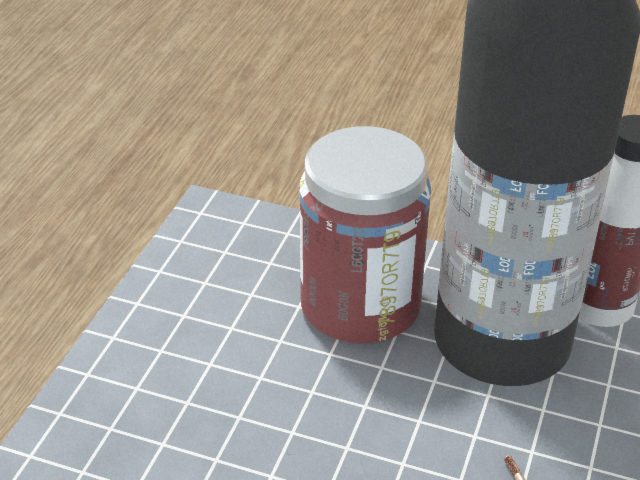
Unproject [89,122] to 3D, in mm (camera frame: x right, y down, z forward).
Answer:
(-425, -217, 2069)

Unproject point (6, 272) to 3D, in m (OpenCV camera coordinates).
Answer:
(-0.489, 0.051, 1.753)

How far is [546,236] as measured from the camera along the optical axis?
2.001 feet

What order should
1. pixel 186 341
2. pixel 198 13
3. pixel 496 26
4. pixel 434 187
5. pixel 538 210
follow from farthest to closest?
pixel 198 13 > pixel 434 187 > pixel 186 341 > pixel 538 210 > pixel 496 26

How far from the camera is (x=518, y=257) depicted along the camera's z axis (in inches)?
24.43

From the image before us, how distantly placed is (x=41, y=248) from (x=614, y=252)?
1.27 meters

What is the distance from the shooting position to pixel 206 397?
2.226ft

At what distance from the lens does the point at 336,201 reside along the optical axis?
643 millimetres

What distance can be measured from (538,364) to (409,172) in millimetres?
142

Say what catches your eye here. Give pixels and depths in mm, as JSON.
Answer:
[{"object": "jar", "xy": [363, 233], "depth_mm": 648}]

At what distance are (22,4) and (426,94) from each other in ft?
2.99

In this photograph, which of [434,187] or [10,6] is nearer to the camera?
[434,187]

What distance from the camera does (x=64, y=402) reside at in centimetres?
67.5

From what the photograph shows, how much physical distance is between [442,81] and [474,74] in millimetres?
1635

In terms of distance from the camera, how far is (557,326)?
0.66 m

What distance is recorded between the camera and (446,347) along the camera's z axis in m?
0.70

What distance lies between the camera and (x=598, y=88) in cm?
55.4

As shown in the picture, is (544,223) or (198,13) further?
(198,13)
